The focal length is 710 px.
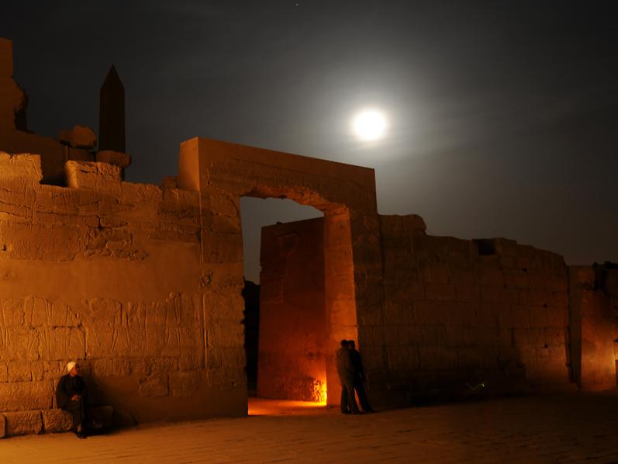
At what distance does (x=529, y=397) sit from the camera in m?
12.7

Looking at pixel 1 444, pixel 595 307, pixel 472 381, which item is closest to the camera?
pixel 1 444

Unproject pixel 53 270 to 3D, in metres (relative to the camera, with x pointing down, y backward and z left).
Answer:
(0.46, -8.57, 3.08)

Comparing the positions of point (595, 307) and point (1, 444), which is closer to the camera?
point (1, 444)

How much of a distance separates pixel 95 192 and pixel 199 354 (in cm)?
251

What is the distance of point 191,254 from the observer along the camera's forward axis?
31.8 ft

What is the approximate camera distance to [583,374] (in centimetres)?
1461

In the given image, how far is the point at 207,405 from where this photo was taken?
371 inches

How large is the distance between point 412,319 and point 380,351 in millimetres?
952

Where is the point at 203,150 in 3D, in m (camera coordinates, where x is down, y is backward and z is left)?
(-1.15, -10.02, 1.49)

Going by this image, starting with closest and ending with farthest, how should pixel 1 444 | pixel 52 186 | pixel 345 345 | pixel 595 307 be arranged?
pixel 1 444 → pixel 52 186 → pixel 345 345 → pixel 595 307

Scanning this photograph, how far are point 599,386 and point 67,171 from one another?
11.5 meters

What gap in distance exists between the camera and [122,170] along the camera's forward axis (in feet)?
37.1

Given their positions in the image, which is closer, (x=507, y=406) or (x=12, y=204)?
(x=12, y=204)

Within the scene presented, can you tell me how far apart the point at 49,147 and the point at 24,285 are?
3412mm

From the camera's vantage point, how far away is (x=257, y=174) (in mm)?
10559

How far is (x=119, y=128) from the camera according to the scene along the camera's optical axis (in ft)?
57.6

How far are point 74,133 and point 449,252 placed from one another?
6781 mm

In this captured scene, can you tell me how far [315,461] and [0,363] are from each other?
3.95m

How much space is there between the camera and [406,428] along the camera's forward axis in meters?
8.44

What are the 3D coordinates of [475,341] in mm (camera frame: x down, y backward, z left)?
(1988, -12999, -3042)

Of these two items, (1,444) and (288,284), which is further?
(288,284)

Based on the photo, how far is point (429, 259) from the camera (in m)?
12.6
